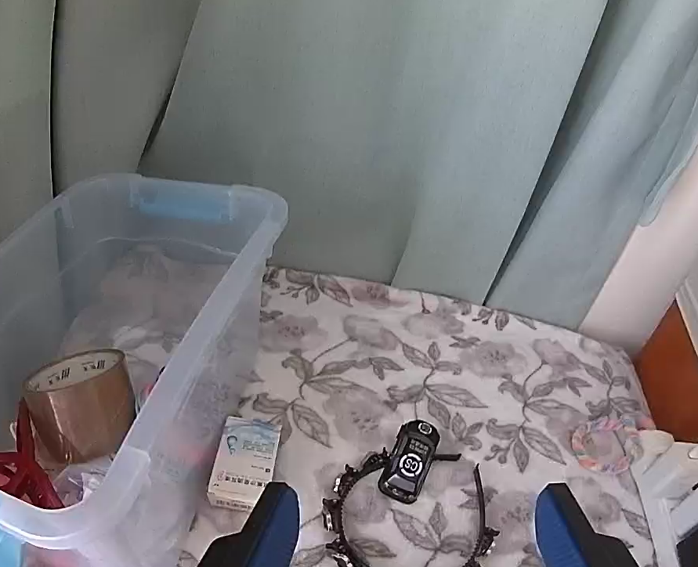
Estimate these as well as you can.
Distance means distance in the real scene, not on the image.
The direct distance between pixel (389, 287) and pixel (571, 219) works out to twenty-two centimetres.
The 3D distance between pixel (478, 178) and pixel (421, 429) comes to twenty-four centimetres.
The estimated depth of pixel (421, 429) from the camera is thirty-eight centimetres.
